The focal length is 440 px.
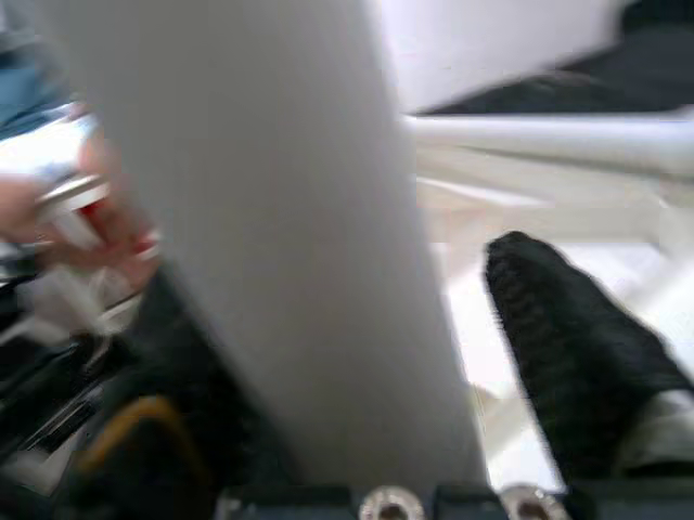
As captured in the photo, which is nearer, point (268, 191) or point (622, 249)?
point (268, 191)

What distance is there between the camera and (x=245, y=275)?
0.062 m

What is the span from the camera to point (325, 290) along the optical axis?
0.061m

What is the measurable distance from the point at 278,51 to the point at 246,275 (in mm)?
30

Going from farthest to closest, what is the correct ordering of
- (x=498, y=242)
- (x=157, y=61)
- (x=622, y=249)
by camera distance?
(x=622, y=249)
(x=498, y=242)
(x=157, y=61)

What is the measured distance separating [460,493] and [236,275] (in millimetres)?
41

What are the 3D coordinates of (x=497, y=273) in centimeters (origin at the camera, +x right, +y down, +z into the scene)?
(3.0, 0.3, 8.8)

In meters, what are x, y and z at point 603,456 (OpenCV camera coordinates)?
(0.036, 0.028, 0.062)

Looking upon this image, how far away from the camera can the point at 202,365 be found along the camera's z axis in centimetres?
6.4

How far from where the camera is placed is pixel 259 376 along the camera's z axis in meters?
0.062

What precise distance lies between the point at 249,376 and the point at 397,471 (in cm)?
2.8

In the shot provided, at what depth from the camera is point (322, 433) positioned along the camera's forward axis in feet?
0.207

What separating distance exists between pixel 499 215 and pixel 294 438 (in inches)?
14.58

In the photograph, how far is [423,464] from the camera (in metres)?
0.069

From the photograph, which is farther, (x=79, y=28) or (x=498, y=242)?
(x=498, y=242)

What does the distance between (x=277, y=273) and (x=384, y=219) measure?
0.055 feet

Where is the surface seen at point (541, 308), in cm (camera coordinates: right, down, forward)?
(3.2, 0.8, 7.2)

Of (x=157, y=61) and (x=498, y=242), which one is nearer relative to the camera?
(x=157, y=61)

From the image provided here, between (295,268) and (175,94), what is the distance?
0.026 meters

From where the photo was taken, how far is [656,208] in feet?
1.044

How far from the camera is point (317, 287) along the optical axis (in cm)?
6.1

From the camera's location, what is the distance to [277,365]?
0.061 metres

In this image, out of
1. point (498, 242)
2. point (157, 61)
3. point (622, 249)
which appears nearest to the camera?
point (157, 61)
